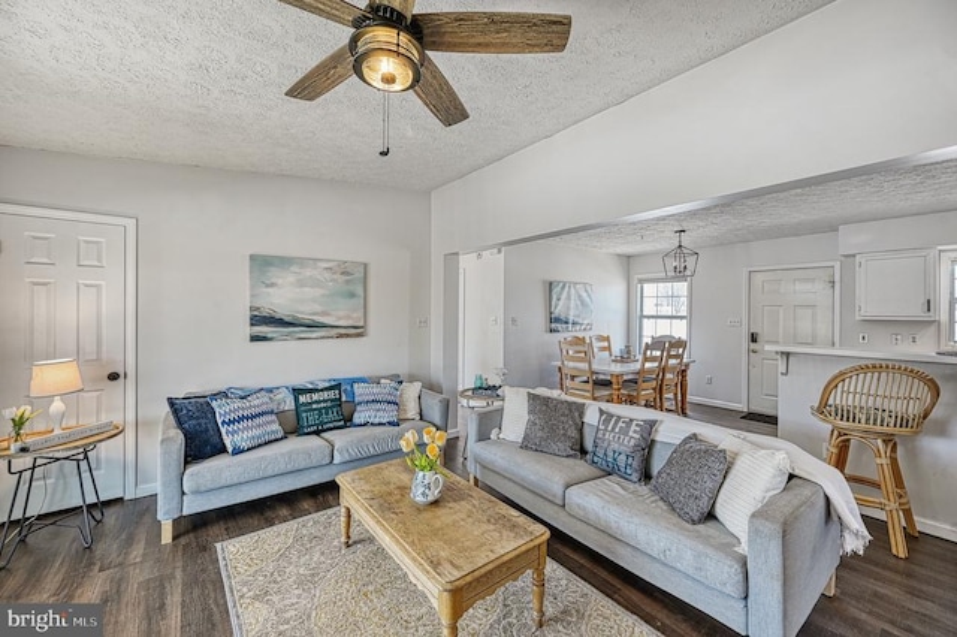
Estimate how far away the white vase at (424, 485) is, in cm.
210.4
